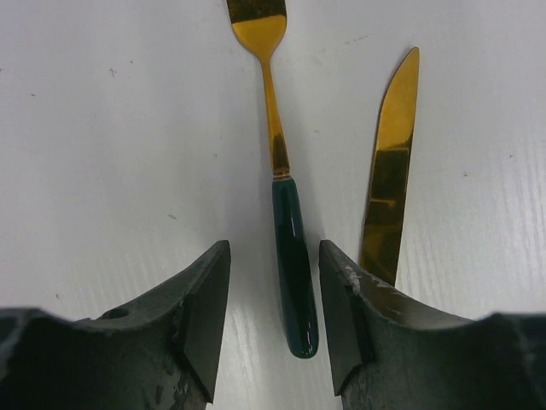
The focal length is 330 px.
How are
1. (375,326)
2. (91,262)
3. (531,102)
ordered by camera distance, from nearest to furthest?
(375,326)
(531,102)
(91,262)

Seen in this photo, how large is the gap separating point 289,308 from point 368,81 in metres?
0.10

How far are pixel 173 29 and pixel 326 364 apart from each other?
162mm

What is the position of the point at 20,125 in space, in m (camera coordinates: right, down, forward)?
(-0.116, -0.035, 0.148)

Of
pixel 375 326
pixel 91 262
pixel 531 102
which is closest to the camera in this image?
pixel 375 326

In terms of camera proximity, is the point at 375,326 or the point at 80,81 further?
the point at 80,81

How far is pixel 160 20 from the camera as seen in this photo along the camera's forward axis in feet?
0.46

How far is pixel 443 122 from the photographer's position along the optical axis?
0.450 ft

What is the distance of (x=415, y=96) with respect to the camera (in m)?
0.14

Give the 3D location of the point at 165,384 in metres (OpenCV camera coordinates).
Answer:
(-0.022, 0.036, 0.065)

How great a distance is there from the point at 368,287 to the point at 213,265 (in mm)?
51

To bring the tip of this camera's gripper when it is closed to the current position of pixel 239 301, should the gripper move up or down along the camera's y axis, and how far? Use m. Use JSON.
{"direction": "down", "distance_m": 0.025}

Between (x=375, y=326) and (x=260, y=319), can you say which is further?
(x=260, y=319)

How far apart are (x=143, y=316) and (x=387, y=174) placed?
0.355 ft

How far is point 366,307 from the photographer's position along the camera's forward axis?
7.7 cm

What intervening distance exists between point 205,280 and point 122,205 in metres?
0.07

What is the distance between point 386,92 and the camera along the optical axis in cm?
13.7

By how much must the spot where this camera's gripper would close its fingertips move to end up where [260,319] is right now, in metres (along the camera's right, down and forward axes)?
(-0.006, 0.033, 0.003)

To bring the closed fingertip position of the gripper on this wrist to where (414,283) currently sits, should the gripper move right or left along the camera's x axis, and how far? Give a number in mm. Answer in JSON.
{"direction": "right", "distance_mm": 62}

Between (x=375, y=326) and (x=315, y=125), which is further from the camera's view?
(x=315, y=125)

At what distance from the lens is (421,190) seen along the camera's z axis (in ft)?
0.46

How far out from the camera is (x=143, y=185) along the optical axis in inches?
5.83

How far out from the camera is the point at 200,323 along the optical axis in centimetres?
9.0

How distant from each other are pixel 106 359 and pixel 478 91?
0.15m

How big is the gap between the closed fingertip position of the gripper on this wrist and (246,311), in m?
0.03

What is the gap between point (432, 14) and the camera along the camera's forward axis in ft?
0.43

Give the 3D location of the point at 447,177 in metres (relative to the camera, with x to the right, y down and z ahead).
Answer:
(0.071, -0.011, 0.140)
